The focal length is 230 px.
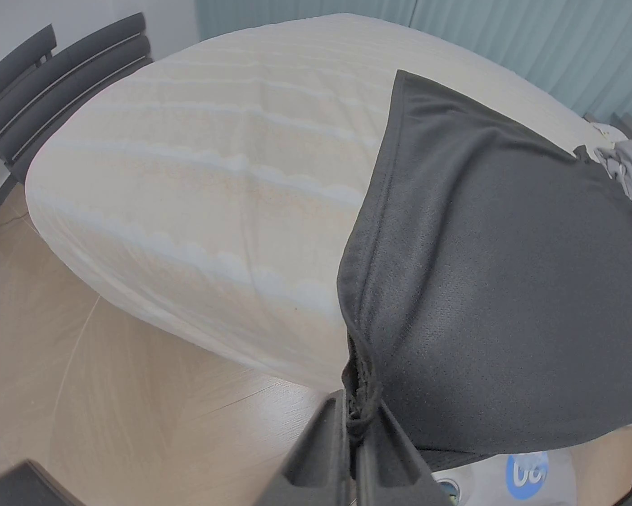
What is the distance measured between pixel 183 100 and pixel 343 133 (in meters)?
0.199

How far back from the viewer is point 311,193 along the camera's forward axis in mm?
162

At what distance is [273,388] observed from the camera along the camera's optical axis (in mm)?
458

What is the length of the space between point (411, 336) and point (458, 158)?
159 mm

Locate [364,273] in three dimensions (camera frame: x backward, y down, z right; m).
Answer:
(-0.128, 0.011, 0.027)

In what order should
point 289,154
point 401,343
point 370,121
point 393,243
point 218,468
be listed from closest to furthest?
point 401,343, point 393,243, point 289,154, point 370,121, point 218,468

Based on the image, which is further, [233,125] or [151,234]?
[233,125]

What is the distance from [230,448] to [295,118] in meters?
0.587

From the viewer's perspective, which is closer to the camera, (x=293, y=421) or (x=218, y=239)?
(x=218, y=239)

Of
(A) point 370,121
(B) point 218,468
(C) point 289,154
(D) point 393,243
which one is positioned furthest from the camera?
(B) point 218,468

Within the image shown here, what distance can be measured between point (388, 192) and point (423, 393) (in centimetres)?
13.0

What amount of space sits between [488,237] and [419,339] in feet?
0.310

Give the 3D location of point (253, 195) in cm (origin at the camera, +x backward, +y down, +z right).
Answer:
(-15.9, -3.9, -4.3)

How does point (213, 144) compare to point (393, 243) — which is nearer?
point (393, 243)

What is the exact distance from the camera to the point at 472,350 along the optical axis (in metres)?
0.114

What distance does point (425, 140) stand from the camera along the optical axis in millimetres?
188

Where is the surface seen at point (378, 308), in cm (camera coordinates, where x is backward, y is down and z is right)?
(-11.9, 2.9, 3.3)

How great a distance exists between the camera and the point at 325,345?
14.4 cm

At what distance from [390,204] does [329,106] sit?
156mm

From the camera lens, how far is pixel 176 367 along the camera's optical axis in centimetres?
47.8

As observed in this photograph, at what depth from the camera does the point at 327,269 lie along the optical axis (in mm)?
135

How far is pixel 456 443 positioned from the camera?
0.090 meters

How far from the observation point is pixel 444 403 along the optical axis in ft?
0.333
